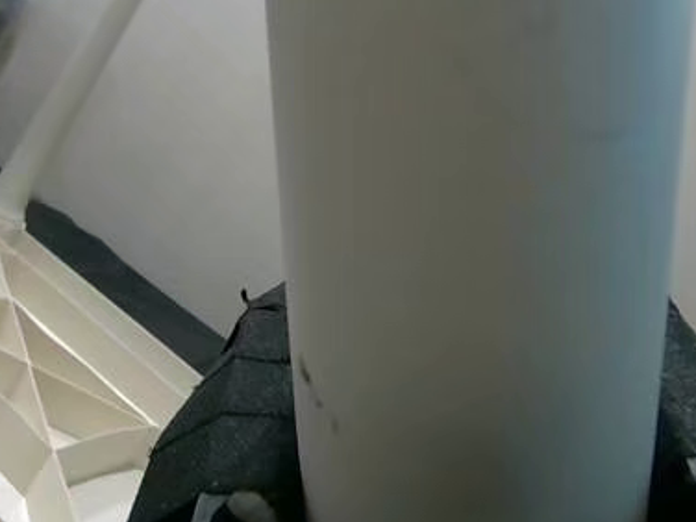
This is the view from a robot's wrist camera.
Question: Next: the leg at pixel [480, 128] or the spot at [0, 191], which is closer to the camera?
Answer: The leg at pixel [480, 128]

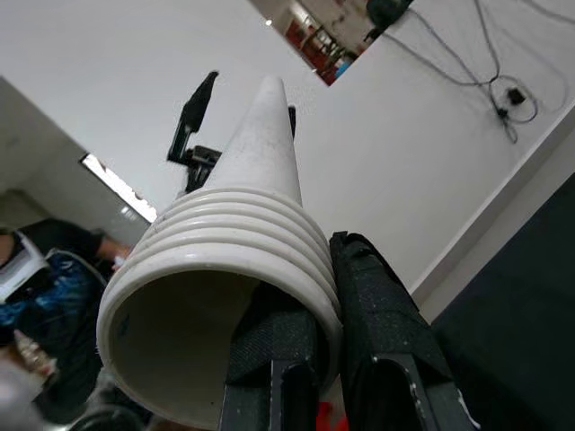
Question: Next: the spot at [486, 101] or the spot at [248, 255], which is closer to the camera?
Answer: The spot at [248, 255]

